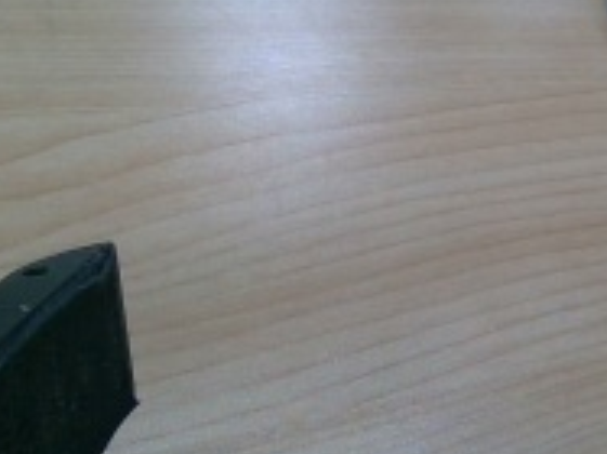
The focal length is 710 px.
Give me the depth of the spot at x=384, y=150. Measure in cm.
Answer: About 17.2 centimeters.
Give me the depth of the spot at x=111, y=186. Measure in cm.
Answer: About 15.6 centimeters.
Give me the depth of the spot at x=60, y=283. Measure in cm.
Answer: About 8.0 centimeters.
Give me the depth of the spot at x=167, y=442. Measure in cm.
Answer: About 11.8 centimeters.
